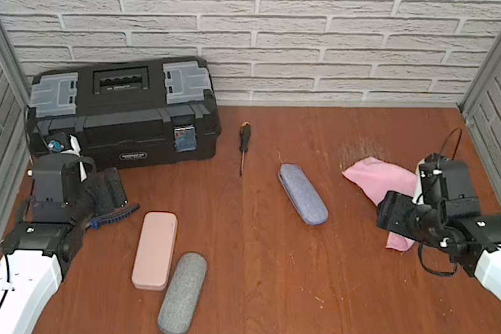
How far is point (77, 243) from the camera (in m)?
0.621
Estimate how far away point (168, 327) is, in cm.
83.7
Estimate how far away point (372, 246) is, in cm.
97.3
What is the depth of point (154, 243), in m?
0.944
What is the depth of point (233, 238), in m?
0.983
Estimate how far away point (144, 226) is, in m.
0.969
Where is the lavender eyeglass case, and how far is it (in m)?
(294, 180), 1.037 m
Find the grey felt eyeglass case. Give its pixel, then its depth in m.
(177, 314), 0.844 m
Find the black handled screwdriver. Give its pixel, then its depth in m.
(244, 130), 1.148 m
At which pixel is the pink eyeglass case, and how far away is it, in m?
(155, 257), 0.924 m
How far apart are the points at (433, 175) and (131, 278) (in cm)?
58.1
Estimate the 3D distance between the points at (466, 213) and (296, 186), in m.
0.431
